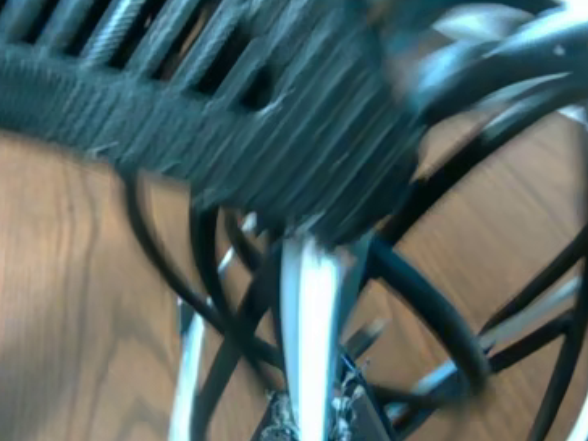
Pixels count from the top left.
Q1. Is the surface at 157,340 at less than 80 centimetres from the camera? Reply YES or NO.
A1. YES

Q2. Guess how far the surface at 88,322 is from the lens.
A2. 47.7 centimetres

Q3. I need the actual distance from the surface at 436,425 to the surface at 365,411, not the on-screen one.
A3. 32.4 centimetres

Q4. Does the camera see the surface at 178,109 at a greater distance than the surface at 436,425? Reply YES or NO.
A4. NO

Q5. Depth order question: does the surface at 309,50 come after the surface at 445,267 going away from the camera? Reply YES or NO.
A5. NO

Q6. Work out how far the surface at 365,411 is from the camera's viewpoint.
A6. 8.1 centimetres

